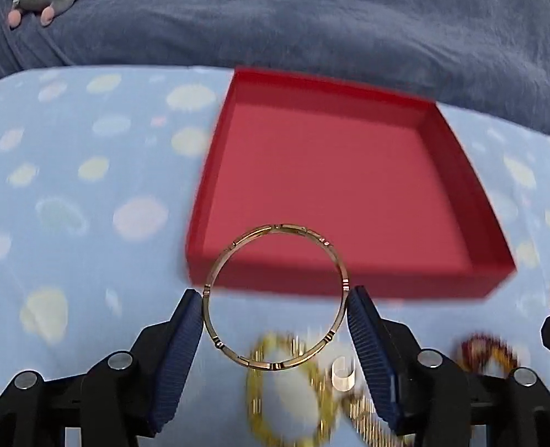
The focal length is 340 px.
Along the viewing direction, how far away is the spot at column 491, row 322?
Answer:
24cm
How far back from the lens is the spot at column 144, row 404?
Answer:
6cm
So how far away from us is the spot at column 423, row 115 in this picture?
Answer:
38cm
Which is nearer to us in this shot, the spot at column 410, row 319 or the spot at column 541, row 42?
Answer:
The spot at column 410, row 319
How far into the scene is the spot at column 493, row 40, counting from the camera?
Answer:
91cm
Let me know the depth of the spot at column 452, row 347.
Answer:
22cm
